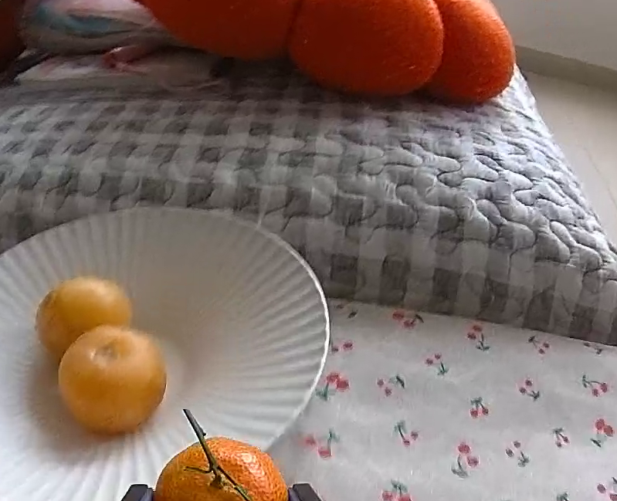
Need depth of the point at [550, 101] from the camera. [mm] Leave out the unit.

1852

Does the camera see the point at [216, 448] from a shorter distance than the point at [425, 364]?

yes

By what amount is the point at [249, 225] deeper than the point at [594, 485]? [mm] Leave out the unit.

85

